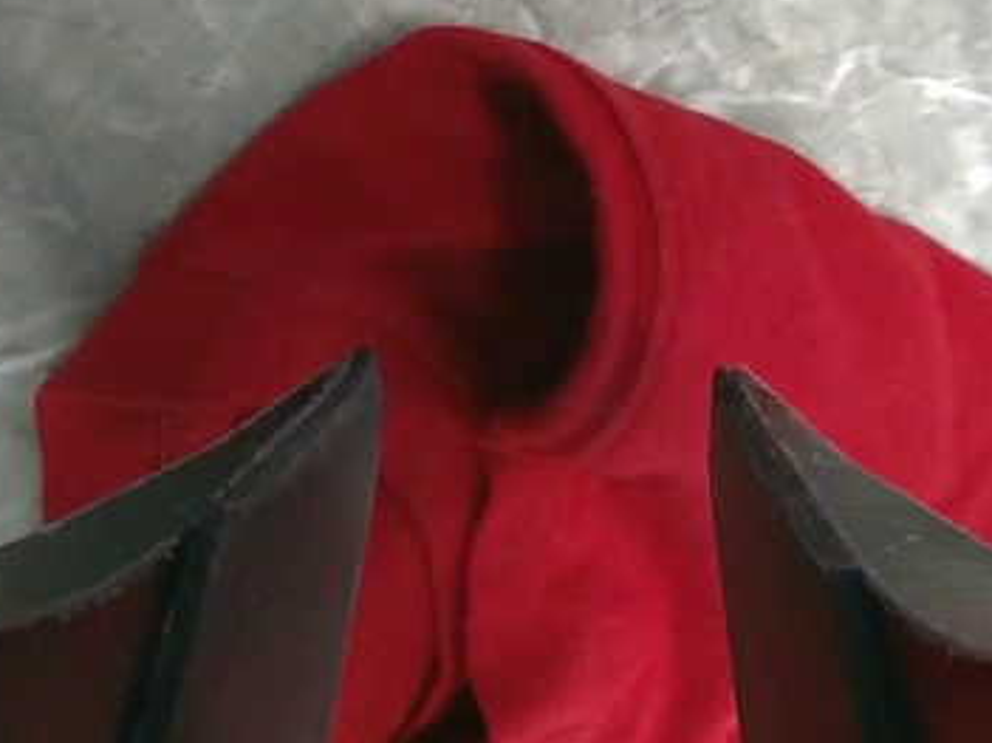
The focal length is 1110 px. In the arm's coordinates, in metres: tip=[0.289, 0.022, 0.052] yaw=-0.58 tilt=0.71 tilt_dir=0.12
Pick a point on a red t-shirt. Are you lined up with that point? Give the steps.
Red t-shirt: pixel (549, 247)
Spot straight below the gripper: (440, 295)
Gap right in the picture ≈ 0.019 m
Gap up in the picture ≈ 0.004 m
Picture right, in the arm's axes = (cos(yaw), sin(yaw)) = (cos(-0.58), sin(-0.58)) = (0.836, -0.548)
Picture up, in the arm's axes = (-sin(yaw), cos(yaw)) = (0.548, 0.836)
Move = gap right × picture right + gap up × picture up = 0.019 × (0.836, -0.548) + 0.004 × (0.548, 0.836) = (0.018, -0.007) m
Goal = tip + move = (0.289, 0.022) + (0.018, -0.007) = (0.307, 0.015) m
Length of the move = √(0.018² + (-0.007)²) = 0.019 m
Lined up (within 0.02 m)? 0.019 < 0.02, so yes
